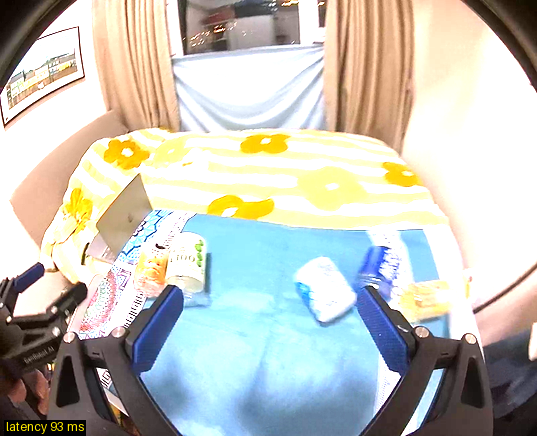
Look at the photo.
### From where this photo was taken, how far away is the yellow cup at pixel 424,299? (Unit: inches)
8.6

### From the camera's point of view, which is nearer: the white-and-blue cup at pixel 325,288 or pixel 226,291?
white-and-blue cup at pixel 325,288

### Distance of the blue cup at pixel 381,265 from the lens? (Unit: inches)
10.3

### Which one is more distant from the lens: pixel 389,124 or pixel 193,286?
pixel 389,124

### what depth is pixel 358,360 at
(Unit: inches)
8.9

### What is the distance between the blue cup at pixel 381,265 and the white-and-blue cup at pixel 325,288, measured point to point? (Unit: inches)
3.7

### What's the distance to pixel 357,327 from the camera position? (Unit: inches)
10.3

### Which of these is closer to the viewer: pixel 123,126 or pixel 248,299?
pixel 248,299

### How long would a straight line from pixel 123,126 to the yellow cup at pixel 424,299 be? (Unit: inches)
77.3

